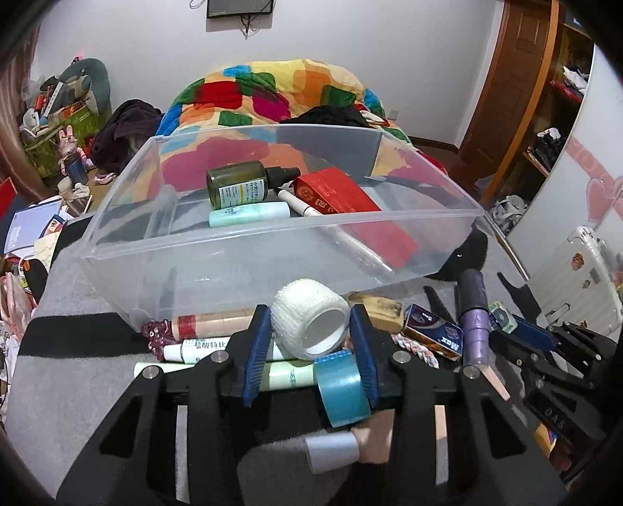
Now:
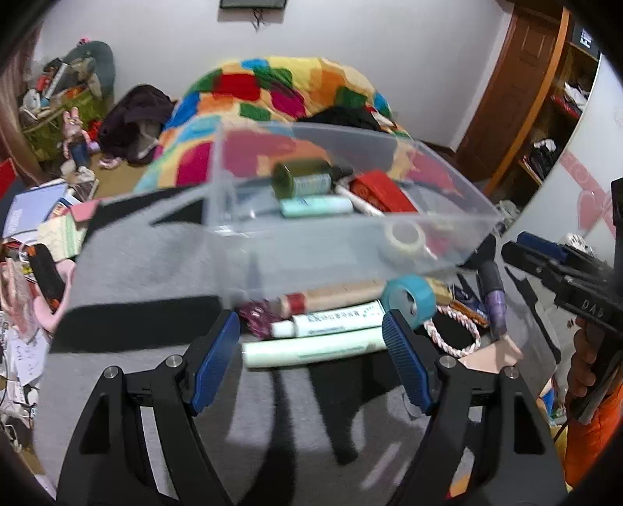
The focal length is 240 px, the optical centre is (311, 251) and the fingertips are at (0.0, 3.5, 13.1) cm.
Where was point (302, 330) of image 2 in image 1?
[188, 356]
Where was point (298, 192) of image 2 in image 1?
[225, 201]
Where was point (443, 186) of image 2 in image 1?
[419, 180]
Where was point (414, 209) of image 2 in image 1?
[376, 209]
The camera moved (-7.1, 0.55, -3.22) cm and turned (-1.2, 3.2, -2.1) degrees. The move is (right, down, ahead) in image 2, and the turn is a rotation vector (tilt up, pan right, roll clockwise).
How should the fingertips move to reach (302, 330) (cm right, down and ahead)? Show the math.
Same point in image 1: (188, 356)
Lens distortion: too large to triangulate
Depth by eye ≈ 14.1 cm
Right of the camera ≈ -0.6 cm
Down from the camera ≈ 4.8 cm
Offset = (right, down, depth) - fingertips = (-0.6, 4.8, 14.1) - (0.0, 3.5, 13.1) = (-0.6, 1.3, 1.0) cm
Between the fingers? maybe
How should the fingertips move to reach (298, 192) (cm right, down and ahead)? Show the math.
Same point in image 1: (225, 201)
Lens distortion: small
Without the rotation = (225, 201) rotated by (1.2, -3.2, 2.1) degrees = (211, 191)
Parallax in x = 211 - 298 = -87 px
Pixels from centre = 211 - 311 = -100 px
Depth = (focal length * move right - pixels from centre * move ahead) / parallax = (240 * (-7.1) - (-100) * (-3.22)) / (-87) = (-1704 - 322) / (-87) = -2026 / (-87) = 23.3 cm
Right of the camera ≈ -1.4 cm
Down from the camera ≈ -5.9 cm
Offset = (right, down, depth) - fingertips = (-1.4, -5.9, 23.3) - (0.0, 3.5, 13.1) = (-1.4, -9.4, 10.2) cm
Between the fingers? no
